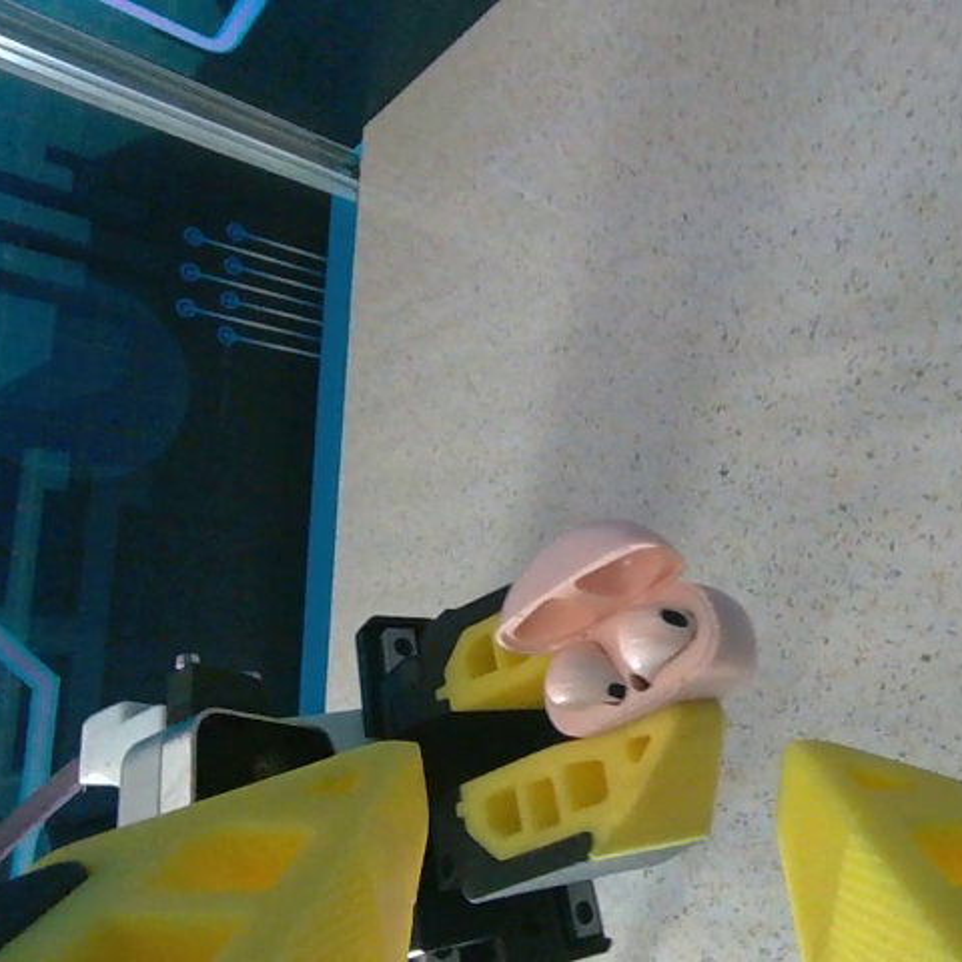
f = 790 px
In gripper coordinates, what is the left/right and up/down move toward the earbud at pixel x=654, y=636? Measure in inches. Right by 0.4 inches and down by 0.9 inches
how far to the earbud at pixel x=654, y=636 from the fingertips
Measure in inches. Approximately 2.5 inches
